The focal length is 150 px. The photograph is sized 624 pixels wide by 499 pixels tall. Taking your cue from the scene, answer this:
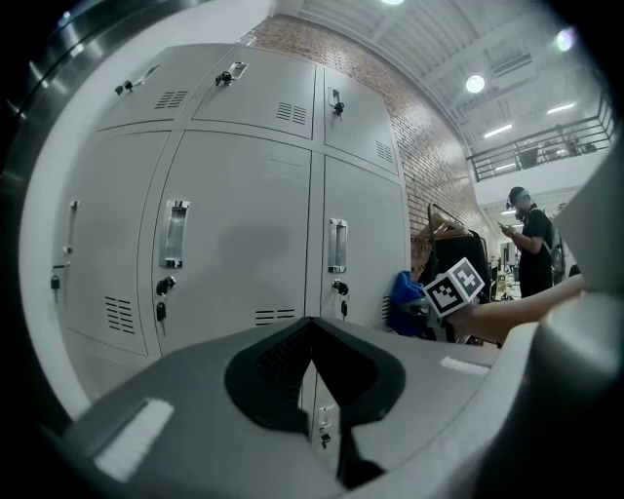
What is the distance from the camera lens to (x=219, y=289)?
0.667 feet

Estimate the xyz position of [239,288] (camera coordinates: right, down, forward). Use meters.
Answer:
(-0.116, 0.064, 0.215)

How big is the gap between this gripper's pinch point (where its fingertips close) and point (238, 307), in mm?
168

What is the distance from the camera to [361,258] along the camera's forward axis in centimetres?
31.1

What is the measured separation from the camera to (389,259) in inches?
13.65

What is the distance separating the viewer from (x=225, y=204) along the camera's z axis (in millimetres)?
214

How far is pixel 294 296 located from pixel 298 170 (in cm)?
23.9

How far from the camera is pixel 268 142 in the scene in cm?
24.6

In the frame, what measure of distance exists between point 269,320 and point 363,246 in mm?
240

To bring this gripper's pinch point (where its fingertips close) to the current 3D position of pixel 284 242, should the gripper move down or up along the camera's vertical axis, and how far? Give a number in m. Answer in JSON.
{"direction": "up", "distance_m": 0.064}

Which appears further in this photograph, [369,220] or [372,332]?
[369,220]

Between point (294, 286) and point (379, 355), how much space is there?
8.09 inches

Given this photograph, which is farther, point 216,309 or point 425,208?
point 425,208

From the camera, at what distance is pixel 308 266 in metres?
0.26

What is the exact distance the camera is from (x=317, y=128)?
0.964 feet

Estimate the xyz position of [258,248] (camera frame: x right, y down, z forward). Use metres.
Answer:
(-0.087, -0.001, 0.231)

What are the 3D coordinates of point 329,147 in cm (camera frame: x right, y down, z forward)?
(3.8, -23.4, 30.1)

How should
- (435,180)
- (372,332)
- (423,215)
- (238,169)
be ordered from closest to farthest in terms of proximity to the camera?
(372,332) → (238,169) → (423,215) → (435,180)

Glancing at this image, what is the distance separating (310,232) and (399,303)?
27.1cm

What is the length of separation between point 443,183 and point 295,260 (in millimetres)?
2983

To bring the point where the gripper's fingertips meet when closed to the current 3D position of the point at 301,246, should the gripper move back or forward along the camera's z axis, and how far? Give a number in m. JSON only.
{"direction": "forward", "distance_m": 0.150}

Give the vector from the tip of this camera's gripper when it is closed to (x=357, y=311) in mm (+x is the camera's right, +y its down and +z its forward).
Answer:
(90, 84, 189)

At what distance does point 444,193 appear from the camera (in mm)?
1844

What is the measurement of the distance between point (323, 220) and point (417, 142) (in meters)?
2.54

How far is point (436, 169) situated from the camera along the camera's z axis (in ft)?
5.95

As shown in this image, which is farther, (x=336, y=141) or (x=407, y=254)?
(x=407, y=254)

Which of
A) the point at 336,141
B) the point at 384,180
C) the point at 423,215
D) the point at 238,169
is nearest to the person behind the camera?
the point at 238,169
